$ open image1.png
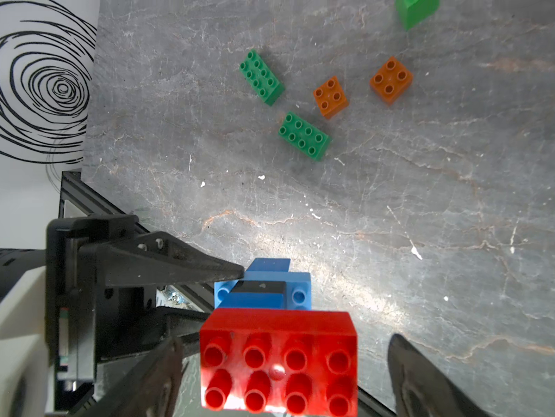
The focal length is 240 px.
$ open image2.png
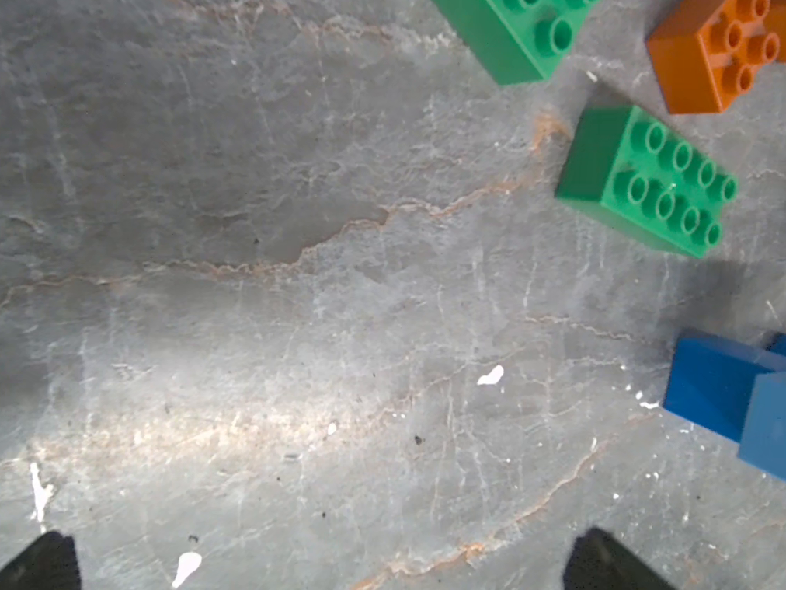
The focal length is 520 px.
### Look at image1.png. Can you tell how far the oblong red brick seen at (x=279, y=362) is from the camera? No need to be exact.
about 0.09 m

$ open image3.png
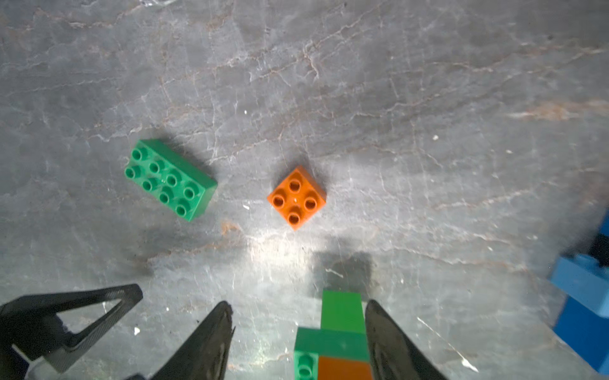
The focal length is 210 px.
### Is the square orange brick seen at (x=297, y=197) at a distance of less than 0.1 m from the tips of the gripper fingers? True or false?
true

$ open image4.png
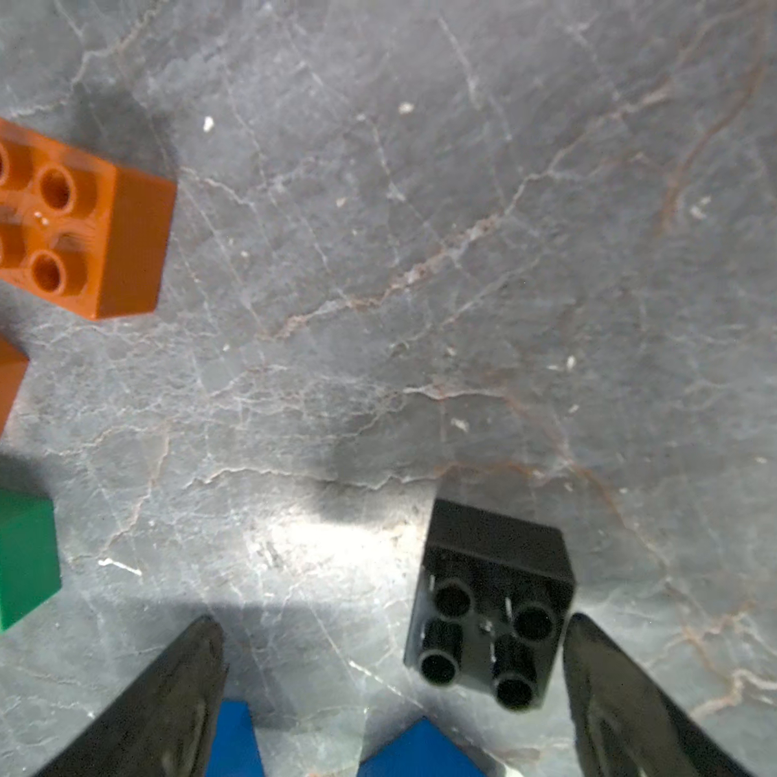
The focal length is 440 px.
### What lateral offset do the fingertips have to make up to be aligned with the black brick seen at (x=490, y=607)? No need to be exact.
right by 0.02 m

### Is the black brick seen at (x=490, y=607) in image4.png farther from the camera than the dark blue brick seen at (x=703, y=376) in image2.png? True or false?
false

